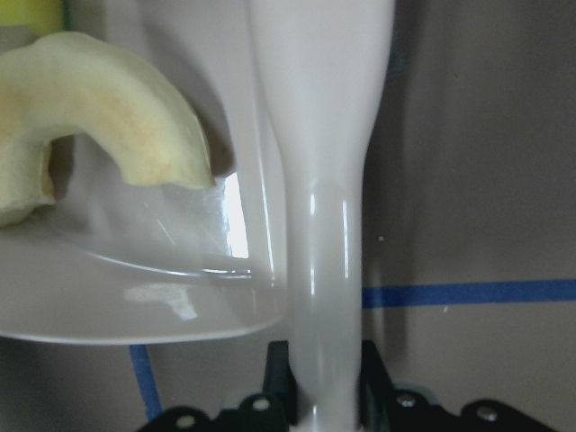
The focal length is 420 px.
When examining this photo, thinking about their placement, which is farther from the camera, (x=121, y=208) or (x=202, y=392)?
(x=202, y=392)

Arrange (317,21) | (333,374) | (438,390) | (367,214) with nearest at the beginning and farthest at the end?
(317,21) < (333,374) < (367,214) < (438,390)

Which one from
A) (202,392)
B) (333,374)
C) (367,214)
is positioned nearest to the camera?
(333,374)

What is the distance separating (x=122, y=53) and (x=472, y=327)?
17.9 cm

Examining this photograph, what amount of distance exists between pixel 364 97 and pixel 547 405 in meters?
0.173

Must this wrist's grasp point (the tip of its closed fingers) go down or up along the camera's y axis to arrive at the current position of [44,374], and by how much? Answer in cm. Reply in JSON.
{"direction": "down", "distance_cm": 2.9}

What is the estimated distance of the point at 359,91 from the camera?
0.108 m

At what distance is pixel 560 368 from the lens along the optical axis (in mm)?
183

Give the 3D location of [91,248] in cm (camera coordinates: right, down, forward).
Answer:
(-9.0, 1.4, 18.9)

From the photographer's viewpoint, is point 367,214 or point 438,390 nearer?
point 367,214

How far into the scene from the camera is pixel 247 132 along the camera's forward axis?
16.7cm

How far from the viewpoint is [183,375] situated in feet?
0.705

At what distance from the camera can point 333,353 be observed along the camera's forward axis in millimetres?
122

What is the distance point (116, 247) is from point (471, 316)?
160mm

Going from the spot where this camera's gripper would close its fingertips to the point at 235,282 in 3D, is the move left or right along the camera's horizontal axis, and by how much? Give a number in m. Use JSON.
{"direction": "left", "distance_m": 0.036}

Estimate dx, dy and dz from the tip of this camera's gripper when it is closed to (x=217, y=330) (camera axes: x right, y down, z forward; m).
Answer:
(-0.039, -0.016, -0.007)

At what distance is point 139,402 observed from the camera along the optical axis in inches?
8.85

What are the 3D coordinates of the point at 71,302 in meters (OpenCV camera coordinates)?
(-0.087, 0.034, 0.166)

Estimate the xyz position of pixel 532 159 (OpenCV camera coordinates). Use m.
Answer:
(0.092, -0.022, 0.158)

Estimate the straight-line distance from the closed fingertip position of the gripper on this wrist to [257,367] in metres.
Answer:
0.056

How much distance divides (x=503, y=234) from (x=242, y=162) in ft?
0.359

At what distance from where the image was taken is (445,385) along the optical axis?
194mm

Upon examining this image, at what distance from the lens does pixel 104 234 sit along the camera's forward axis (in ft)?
0.615

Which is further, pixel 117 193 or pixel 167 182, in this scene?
pixel 117 193

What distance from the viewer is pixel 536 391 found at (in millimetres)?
188

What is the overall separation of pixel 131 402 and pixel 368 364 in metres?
0.151

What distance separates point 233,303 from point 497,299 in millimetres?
111
